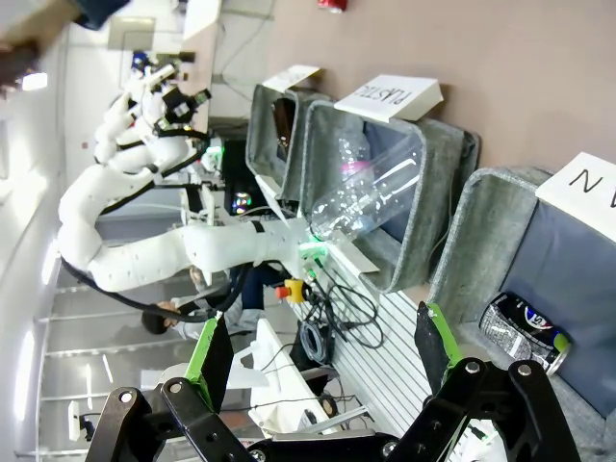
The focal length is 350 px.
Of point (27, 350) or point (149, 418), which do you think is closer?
point (149, 418)

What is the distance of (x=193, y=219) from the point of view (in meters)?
1.686

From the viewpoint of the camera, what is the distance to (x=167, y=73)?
76.5 cm

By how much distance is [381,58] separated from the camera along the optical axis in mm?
512

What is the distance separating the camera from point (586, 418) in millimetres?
254

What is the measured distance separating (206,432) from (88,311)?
146.08 inches

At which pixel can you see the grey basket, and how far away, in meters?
(481, 226), 0.342 meters

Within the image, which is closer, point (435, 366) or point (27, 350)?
point (435, 366)

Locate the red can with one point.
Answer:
(332,5)

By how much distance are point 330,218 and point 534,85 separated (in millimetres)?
335

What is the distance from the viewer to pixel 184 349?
3.015m

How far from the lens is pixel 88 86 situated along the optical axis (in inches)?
135.92

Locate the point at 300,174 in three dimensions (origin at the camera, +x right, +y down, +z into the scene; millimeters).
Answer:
(-23, -119, 654)

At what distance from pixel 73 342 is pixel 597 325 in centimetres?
354.2

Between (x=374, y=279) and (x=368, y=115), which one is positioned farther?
(x=374, y=279)

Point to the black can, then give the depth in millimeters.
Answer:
[525,332], 309 millimeters

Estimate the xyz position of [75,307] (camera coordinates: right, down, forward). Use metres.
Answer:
(-2.407, 0.710, 2.929)

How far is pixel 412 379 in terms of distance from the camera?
2.278ft

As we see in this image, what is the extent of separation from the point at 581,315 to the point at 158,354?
326.4 centimetres

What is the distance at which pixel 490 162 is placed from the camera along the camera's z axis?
373mm
